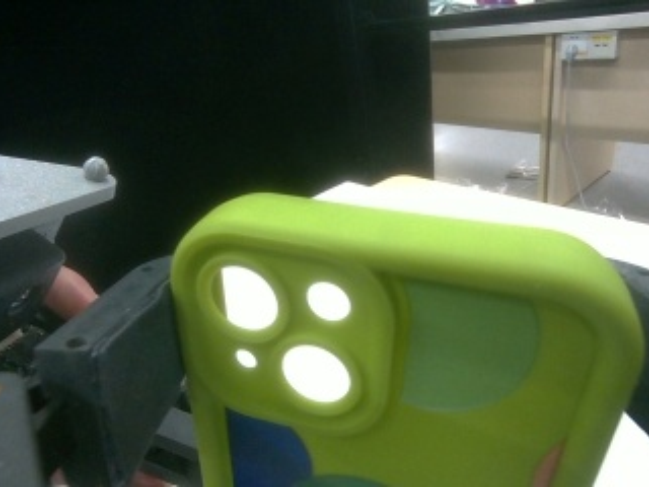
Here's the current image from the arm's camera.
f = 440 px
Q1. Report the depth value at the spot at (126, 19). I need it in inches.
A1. I'd estimate 42.4 in.

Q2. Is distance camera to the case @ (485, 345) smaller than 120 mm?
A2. Yes

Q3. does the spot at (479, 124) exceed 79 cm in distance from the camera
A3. Yes

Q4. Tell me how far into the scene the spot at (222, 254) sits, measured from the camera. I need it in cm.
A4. Its depth is about 7.1 cm.

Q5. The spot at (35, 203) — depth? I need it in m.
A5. 0.101 m, roughly.

